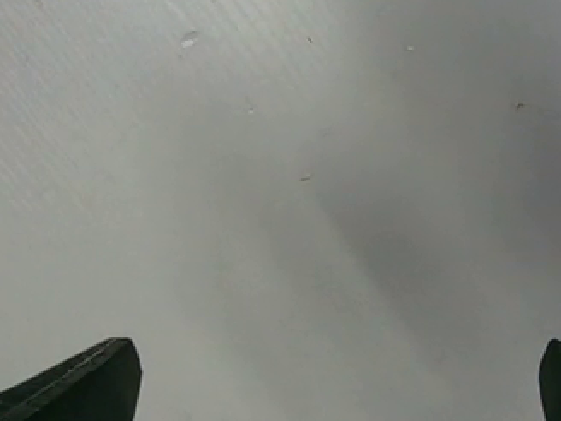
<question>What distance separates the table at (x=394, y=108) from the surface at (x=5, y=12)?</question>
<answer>0.120 m</answer>
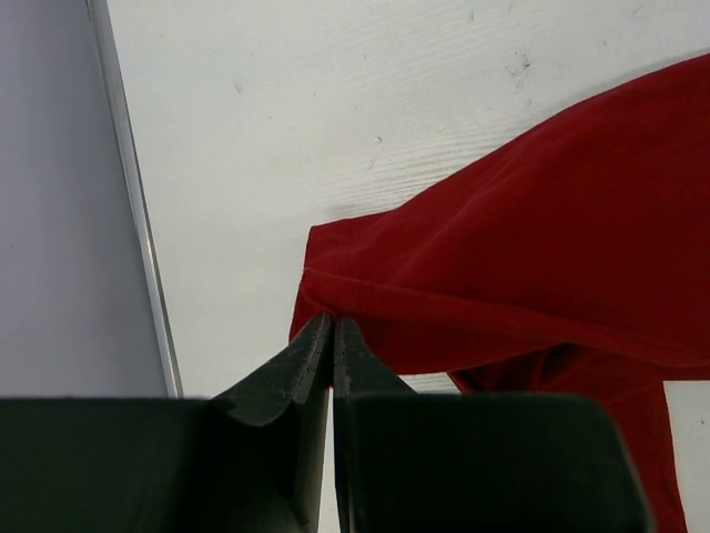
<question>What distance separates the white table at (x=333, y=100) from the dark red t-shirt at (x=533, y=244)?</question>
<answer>0.160 m</answer>
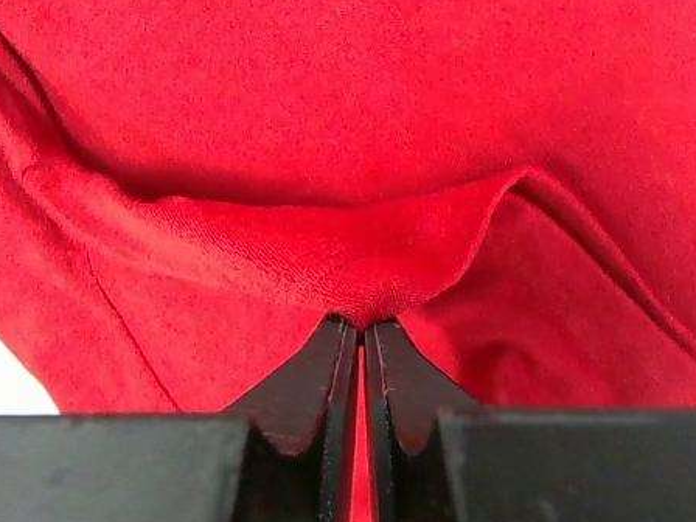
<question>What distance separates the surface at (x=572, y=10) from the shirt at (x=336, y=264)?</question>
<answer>0.082 m</answer>
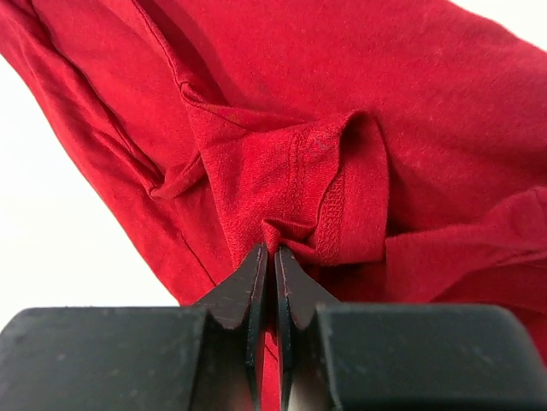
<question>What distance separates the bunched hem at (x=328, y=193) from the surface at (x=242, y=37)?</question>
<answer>0.113 m</answer>
